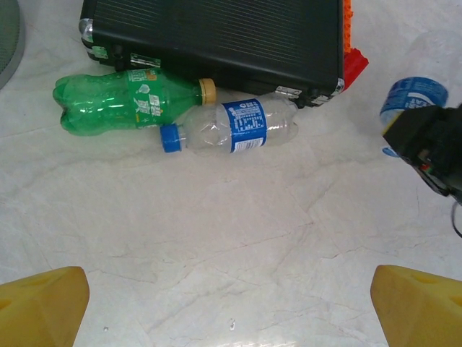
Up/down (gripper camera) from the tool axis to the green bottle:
up
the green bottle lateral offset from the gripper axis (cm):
left by 9
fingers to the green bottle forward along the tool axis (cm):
21
